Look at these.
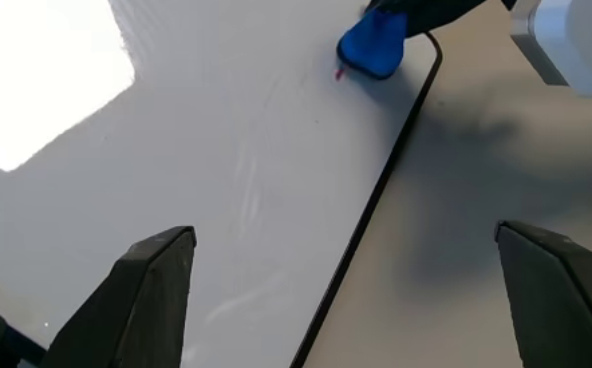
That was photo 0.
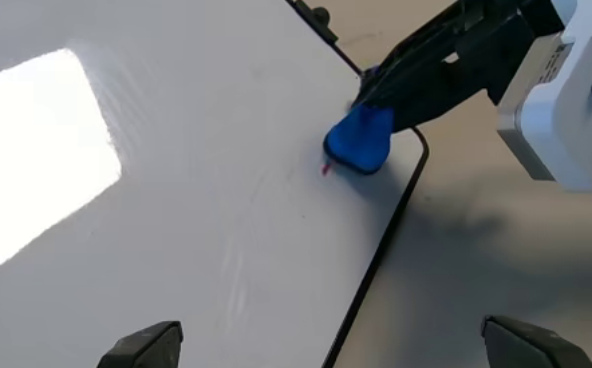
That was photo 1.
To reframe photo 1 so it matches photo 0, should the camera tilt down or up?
down
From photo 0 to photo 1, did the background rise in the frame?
no
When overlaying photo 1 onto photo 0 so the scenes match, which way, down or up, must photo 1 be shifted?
up
